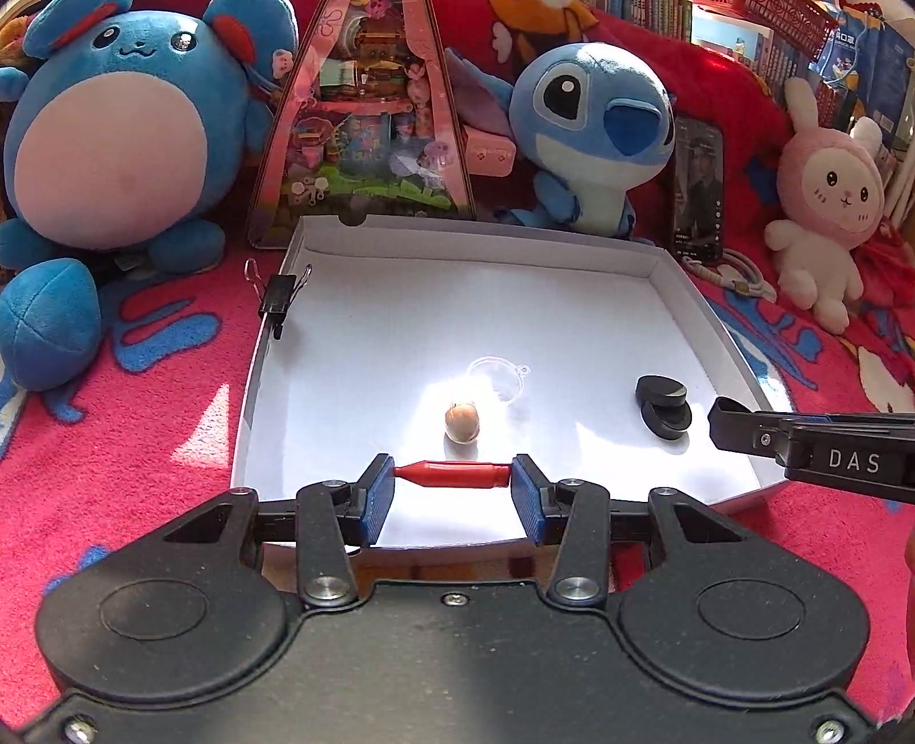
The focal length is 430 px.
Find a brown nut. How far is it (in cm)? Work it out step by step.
Location: (462, 422)
Edge pixels: (462, 401), (462, 444)
Apparent size = 444 - 401 = 43 px
Physical size ≈ 2.1 cm
Depth = focal length · physical size / apparent size = 430 · 2.1 / 43 = 21.0 cm
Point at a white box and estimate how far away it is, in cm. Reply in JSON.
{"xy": [475, 241], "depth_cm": 31.1}
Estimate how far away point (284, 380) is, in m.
0.213
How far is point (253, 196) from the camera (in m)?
0.273
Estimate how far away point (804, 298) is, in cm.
38.1
